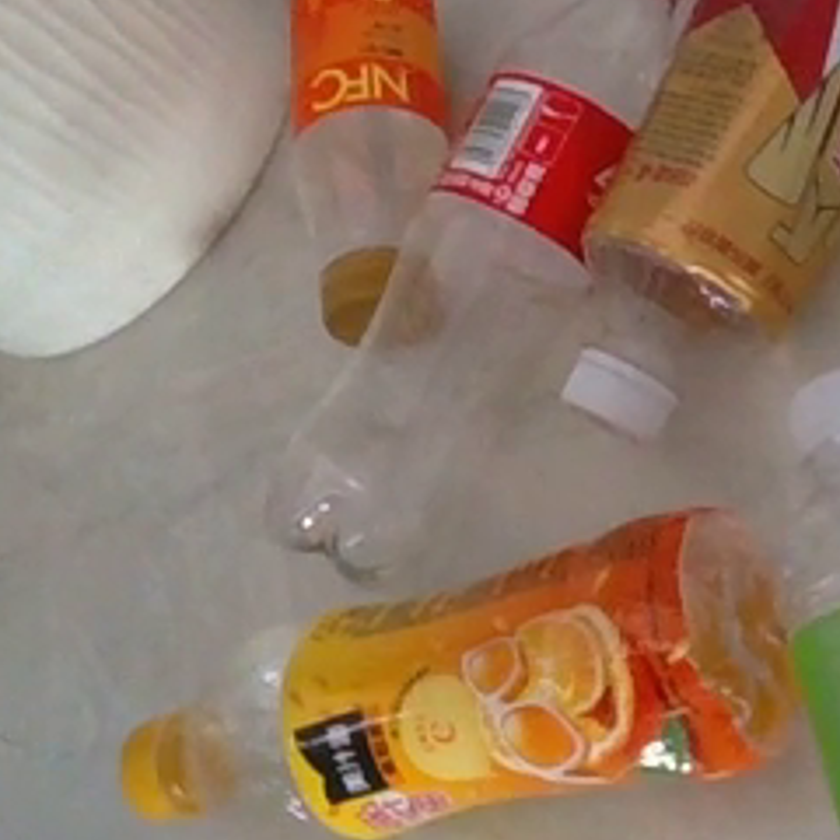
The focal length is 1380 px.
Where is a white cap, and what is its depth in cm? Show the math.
Pixel: (607, 386)
Endpoints: (574, 372), (665, 417)
Size in the image = sqrt((665 - 574)^2 + (417 - 372)^2) = 102 px
Actual size: about 2.8 cm
Distance from the camera = focal length * actual size / size in the image = 1380 * 2.8 / 102 = 37.9 cm
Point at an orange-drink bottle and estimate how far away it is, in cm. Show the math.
Pixel: (621, 656)
Endpoints: (433, 595), (472, 805)
Size in the image = sqrt((472 - 433)^2 + (805 - 595)^2) = 214 px
Actual size: about 5.3 cm
Distance from the camera = focal length * actual size / size in the image = 1380 * 5.3 / 214 = 34.2 cm
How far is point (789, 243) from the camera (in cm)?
38.1
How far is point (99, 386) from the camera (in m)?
0.589
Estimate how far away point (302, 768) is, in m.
0.358
